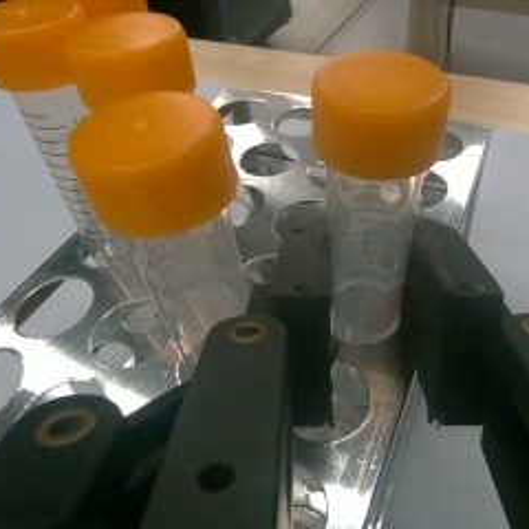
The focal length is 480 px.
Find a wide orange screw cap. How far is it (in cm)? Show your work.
Pixel: (126, 49)
Opposite edges: (72, 66), (187, 46)
Apparent size = sqrt((187 - 72)^2 + (66 - 46)^2) = 117 px
True size ≈ 2.0 cm
Distance from the camera = focal length * true size / apparent size = 480 * 2.0 / 117 = 8.2 cm
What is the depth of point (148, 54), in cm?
8.2
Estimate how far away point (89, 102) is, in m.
0.086
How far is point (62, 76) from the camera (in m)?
0.092
